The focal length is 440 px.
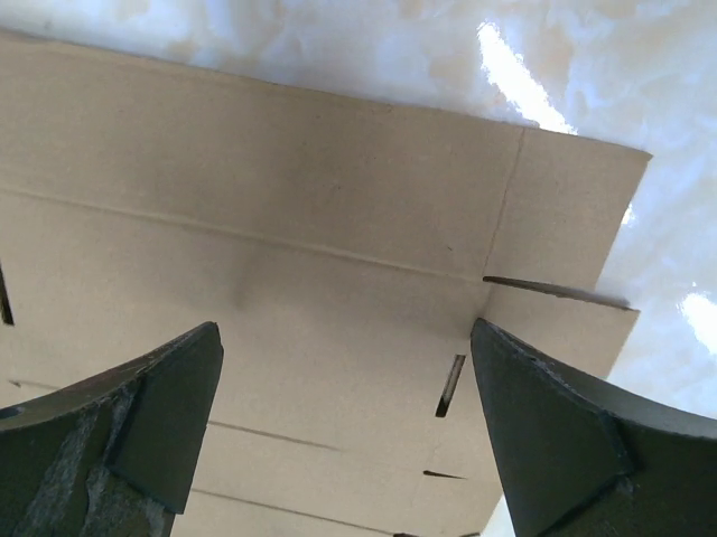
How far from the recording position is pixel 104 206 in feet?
0.50

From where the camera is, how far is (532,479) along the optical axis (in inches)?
3.97

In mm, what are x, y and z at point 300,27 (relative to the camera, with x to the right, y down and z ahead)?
(-17, -72, 128)

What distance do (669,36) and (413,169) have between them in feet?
0.25

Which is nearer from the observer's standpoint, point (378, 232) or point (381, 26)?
point (381, 26)

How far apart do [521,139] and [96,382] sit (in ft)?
0.42

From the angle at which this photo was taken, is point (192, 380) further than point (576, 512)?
Yes

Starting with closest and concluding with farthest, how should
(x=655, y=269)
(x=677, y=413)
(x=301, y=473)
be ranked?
1. (x=677, y=413)
2. (x=655, y=269)
3. (x=301, y=473)

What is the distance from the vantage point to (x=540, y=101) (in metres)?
0.13

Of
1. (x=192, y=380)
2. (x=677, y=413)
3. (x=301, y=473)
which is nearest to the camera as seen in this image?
(x=677, y=413)

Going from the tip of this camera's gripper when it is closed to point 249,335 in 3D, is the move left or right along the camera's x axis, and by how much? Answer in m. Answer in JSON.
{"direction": "left", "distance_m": 0.038}

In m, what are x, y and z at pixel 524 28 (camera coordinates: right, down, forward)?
(0.046, -0.068, 0.121)

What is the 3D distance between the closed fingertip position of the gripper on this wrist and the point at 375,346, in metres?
0.02

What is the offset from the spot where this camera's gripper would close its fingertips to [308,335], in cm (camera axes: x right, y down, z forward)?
(-1.5, 0.4, 1.7)

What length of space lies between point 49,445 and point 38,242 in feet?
0.41

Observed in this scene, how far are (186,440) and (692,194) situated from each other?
164 mm

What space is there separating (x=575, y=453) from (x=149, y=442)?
3.44 inches

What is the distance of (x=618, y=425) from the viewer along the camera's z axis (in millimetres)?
70

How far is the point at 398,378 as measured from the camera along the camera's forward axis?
0.17m

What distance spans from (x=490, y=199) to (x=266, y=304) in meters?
0.09

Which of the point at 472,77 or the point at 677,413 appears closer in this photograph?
the point at 677,413

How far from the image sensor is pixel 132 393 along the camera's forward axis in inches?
3.47

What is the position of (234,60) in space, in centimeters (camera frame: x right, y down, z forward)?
(-3.8, -6.5, 13.4)

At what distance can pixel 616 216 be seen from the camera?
5.45 inches

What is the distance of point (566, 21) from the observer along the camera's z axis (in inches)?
4.67

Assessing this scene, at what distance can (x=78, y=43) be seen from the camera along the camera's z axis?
5.41 inches

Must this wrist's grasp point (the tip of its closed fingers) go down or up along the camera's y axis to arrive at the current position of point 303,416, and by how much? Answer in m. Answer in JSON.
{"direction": "down", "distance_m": 0.041}
